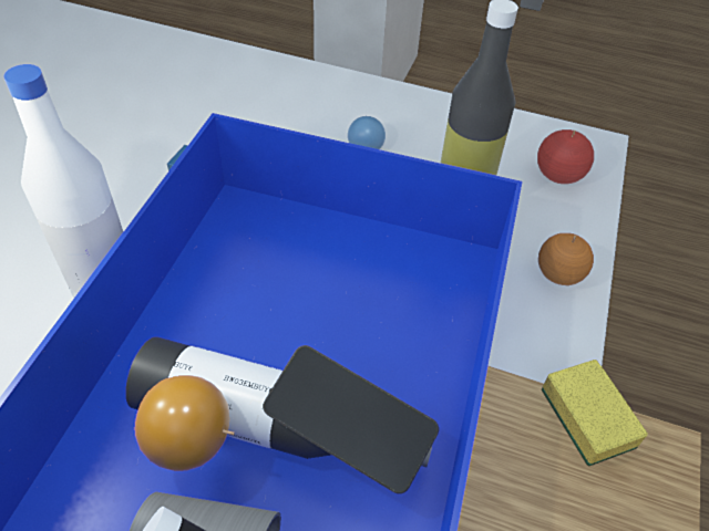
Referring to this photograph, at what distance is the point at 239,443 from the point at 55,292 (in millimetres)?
308

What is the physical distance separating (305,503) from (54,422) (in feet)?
0.849

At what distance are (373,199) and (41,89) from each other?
0.419m

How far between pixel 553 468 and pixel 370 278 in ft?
1.017

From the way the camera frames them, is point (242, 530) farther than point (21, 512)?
No

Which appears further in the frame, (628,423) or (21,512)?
(628,423)

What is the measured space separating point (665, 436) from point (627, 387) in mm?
949

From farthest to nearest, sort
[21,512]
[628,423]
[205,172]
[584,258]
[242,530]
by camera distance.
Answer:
[205,172] → [584,258] → [628,423] → [21,512] → [242,530]

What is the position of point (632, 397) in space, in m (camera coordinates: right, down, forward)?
(0.668, 0.318, 1.566)

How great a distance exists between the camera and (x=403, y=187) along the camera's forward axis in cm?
84.0

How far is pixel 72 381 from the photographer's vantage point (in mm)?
671

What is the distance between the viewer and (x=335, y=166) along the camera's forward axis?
848 mm

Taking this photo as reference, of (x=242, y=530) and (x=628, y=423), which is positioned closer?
(x=242, y=530)

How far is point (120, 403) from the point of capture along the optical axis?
705 millimetres

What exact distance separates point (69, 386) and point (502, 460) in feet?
1.459

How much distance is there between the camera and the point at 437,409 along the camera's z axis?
711 mm

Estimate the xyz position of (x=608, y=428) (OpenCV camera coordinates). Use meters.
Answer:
(0.261, 0.168, 0.669)

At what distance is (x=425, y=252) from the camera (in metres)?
0.862

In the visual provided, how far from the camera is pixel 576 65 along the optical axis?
2525mm

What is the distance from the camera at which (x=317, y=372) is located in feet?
2.051

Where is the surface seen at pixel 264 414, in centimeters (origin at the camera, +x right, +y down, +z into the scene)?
(-8.5, 14.1, 62.6)

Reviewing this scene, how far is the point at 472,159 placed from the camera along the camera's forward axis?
806 millimetres

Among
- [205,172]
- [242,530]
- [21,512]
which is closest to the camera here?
[242,530]
